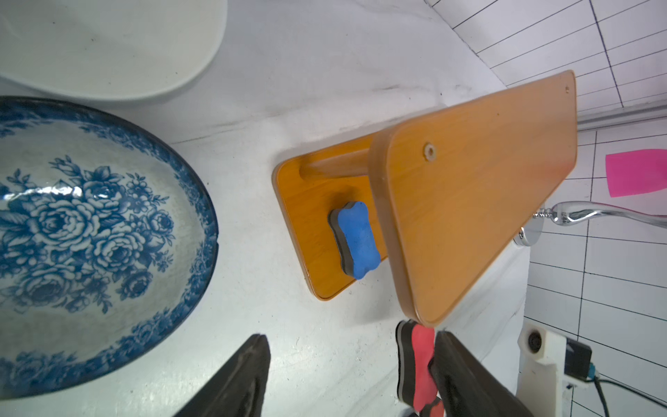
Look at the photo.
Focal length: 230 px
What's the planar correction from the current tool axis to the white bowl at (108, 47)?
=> 0.148 m to the left, 0.106 m up
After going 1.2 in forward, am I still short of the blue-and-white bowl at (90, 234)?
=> Yes
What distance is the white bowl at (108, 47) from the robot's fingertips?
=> About 0.213 m
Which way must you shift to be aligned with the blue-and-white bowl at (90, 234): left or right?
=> Left
